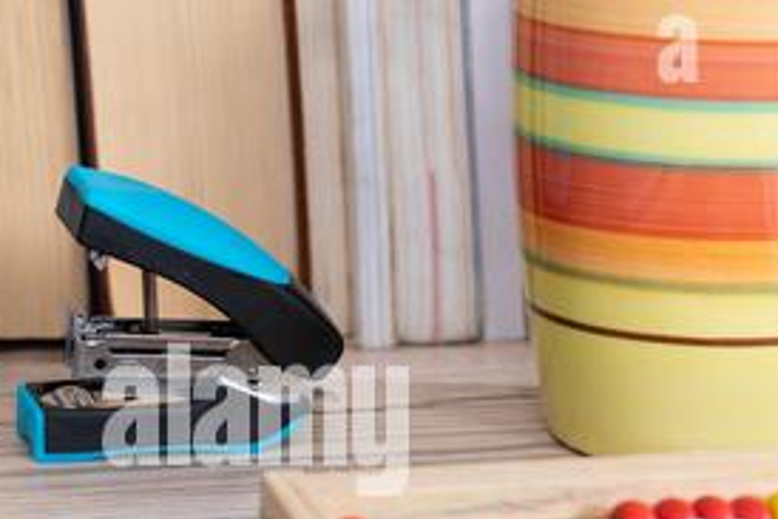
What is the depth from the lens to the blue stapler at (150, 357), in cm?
101.2
